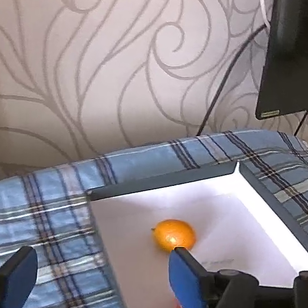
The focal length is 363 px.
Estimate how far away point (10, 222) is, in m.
0.35
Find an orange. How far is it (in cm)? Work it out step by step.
Pixel: (173, 234)
Edge pixels: (152, 238), (195, 232)
Size in the image = √((195 − 152)² + (238 − 232)²) = 43 px
True size ≈ 3.8 cm
Depth = focal length × true size ÷ size in the image = 363 × 3.8 ÷ 43 = 32.1 cm
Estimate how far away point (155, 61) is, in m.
0.53
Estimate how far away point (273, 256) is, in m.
0.31
